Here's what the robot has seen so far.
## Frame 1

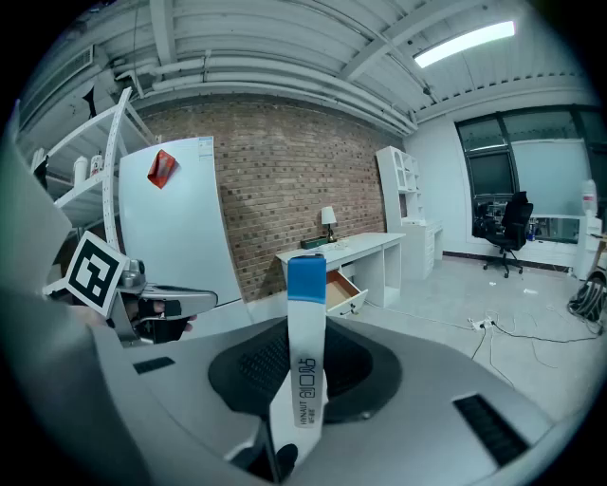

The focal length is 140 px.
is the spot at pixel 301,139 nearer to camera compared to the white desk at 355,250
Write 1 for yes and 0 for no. 0
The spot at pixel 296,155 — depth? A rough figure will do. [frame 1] 1.5 m
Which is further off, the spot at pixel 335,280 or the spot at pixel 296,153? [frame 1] the spot at pixel 296,153
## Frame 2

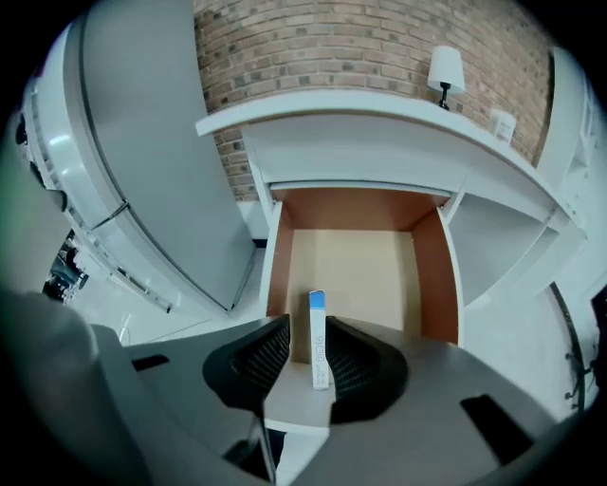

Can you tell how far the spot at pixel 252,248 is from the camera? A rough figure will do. 1.0 m
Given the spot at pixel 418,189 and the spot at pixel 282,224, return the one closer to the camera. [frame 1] the spot at pixel 282,224
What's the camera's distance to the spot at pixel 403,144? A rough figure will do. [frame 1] 2.6 m
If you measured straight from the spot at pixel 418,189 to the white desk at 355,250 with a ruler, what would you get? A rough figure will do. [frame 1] 2.4 m
